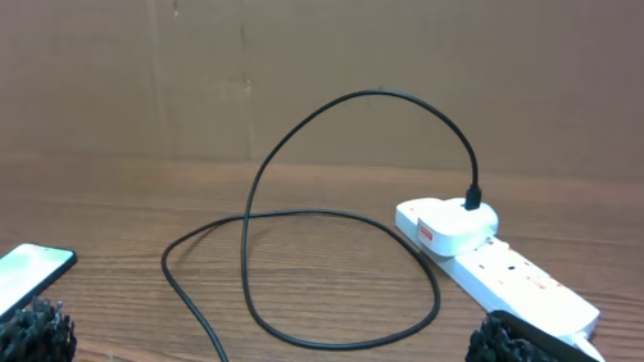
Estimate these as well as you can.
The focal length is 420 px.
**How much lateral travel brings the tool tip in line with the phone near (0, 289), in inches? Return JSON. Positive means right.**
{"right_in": -10.3}

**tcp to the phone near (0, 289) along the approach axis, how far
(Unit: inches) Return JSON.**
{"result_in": 9.1}

